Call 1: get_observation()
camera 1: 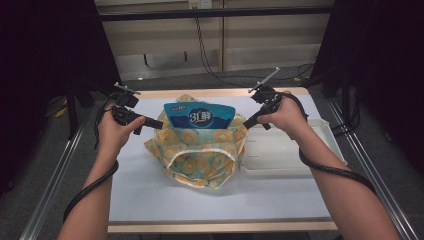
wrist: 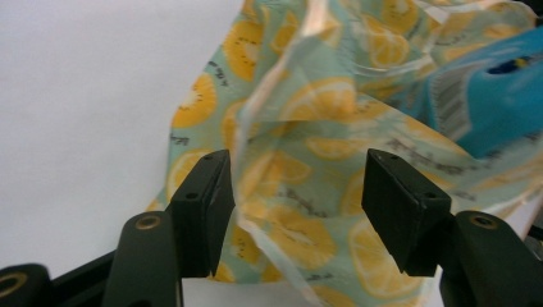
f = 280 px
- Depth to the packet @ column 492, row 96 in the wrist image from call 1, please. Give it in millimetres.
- Approximately 103 millimeters.
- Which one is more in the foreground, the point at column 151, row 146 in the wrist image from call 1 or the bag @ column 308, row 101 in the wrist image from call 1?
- The bag @ column 308, row 101 in the wrist image from call 1, I think.
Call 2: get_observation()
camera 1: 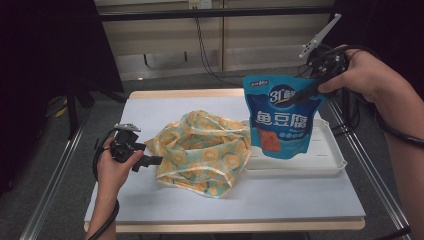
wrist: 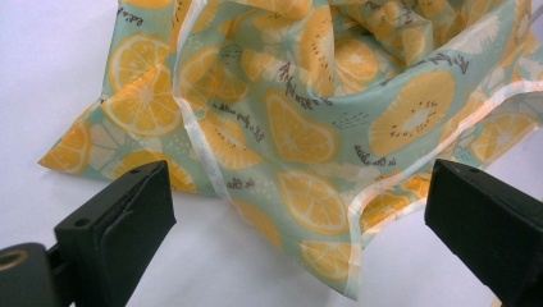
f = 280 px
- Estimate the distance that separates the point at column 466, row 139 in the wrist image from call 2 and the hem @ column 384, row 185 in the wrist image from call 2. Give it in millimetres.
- Approximately 124 millimeters.
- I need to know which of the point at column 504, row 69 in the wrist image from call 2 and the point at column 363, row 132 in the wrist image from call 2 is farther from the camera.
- Farther: the point at column 504, row 69 in the wrist image from call 2
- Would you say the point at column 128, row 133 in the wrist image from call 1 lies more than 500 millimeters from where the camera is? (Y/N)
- N.
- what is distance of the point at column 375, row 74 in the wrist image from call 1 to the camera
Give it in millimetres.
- It's about 203 millimeters away.
